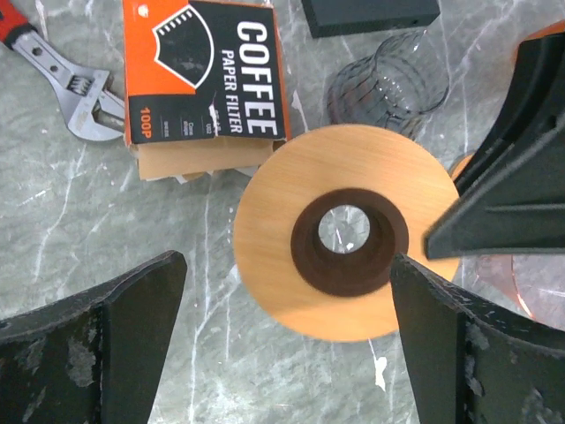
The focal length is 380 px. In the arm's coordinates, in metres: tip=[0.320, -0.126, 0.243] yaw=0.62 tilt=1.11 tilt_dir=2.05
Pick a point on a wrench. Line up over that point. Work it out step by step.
Wrench: at (91, 105)
Going straight down, the gripper lands at: (263, 266)
Gap right in the picture ≈ -0.133 m
Gap up in the picture ≈ 0.149 m
Picture right, in the arm's axes = (cos(yaw), sin(yaw)) = (cos(0.62), sin(0.62)) = (0.814, 0.581)
Picture up, in the arm's axes = (-sin(yaw), cos(yaw)) = (-0.581, 0.814)
Move = gap right × picture right + gap up × picture up = -0.133 × (0.814, 0.581) + 0.149 × (-0.581, 0.814) = (-0.195, 0.044) m
New position = tip + move = (0.320, -0.126) + (-0.195, 0.044) = (0.125, -0.082) m
Distance to move = √((-0.195)² + 0.044²) = 0.200 m
Lined up before the move (within 0.02 m)? 0.200 ≥ 0.02, so no
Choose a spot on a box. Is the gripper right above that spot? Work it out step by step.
Box: at (207, 121)
Going straight down, the gripper lands at: (263, 266)
Gap right in the picture ≈ -0.031 m
Gap up in the picture ≈ 0.128 m
Picture right, in the arm's axes = (cos(yaw), sin(yaw)) = (cos(0.62), sin(0.62)) = (0.814, 0.581)
Picture up, in the arm's axes = (-sin(yaw), cos(yaw)) = (-0.581, 0.814)
Move = gap right × picture right + gap up × picture up = -0.031 × (0.814, 0.581) + 0.128 × (-0.581, 0.814) = (-0.100, 0.086) m
New position = tip + move = (0.320, -0.126) + (-0.100, 0.086) = (0.220, -0.040) m
Distance to move = √((-0.100)² + 0.086²) = 0.132 m
Lined up (within 0.02 m)? 0.132 ≥ 0.02, so no
